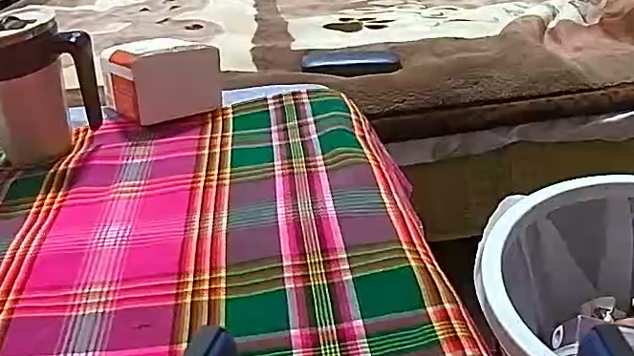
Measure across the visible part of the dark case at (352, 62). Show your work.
Physical span ≈ 14.9 cm
Edge pixels: (301, 62), (401, 62)
Span in the image = 401 - 301 = 100 px
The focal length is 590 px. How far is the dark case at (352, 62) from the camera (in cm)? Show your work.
Distance from the camera = focal length × physical span / span in the image = 590 × 14.9 / 100 = 87.9 cm
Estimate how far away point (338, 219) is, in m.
0.385
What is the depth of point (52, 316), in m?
0.298
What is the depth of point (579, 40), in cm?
100.8
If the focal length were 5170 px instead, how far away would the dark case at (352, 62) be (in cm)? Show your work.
Distance from the camera = focal length × physical span / span in the image = 5170 × 14.9 / 100 = 770.3 cm
